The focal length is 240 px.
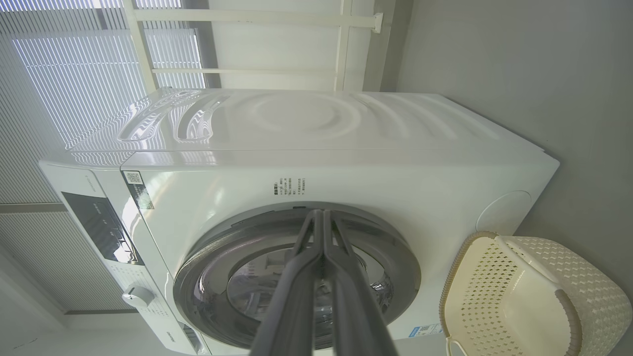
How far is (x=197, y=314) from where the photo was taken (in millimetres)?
452

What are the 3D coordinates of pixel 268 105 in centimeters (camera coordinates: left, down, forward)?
(9.9, -16.1, 52.9)

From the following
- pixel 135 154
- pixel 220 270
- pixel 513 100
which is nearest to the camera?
pixel 135 154

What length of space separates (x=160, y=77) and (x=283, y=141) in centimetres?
96.1

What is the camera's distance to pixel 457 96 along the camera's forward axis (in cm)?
65.1

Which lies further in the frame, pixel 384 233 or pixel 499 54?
pixel 499 54

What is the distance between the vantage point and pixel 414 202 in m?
0.386

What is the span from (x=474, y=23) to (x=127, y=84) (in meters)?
1.323

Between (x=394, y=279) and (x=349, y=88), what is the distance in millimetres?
910

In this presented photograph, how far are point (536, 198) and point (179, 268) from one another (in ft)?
2.048

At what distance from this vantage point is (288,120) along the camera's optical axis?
0.462m

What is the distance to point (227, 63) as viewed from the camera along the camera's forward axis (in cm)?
101.5

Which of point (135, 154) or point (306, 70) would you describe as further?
point (306, 70)

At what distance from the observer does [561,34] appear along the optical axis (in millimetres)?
381

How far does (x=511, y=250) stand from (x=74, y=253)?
218.3 cm

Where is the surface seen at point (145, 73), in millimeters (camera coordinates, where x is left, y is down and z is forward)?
(686, -433, 962)

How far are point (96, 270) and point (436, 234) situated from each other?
2.108m

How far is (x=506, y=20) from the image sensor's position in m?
0.492

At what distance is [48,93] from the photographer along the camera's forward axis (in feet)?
3.388

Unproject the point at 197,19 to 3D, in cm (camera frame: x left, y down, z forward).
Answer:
(43.2, -59.5, 87.5)

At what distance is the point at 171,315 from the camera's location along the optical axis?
51.5 cm

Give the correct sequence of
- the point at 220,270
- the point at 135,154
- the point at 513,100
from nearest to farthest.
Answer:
1. the point at 135,154
2. the point at 220,270
3. the point at 513,100

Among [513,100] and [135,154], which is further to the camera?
[513,100]
